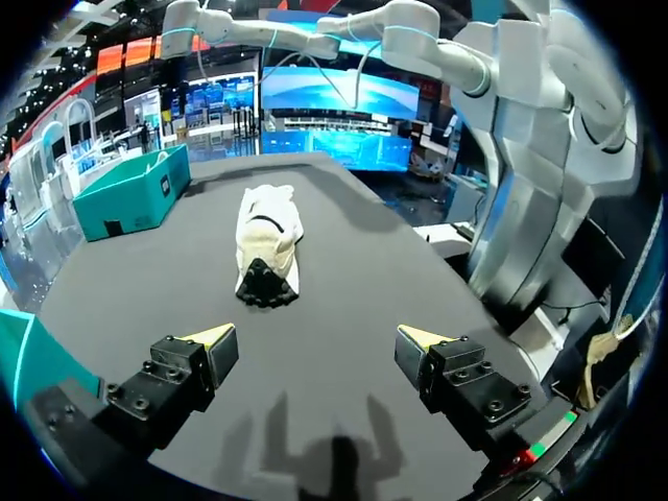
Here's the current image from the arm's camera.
The distance between the lens and point (491, 116) is 37.7 cm.
The shoe seen at (266, 235) sits 25.3 cm from the camera.
The camera sees point (367, 312) at a depth of 29.8 cm.
The distance from the camera to point (358, 269) is 36.8 cm.
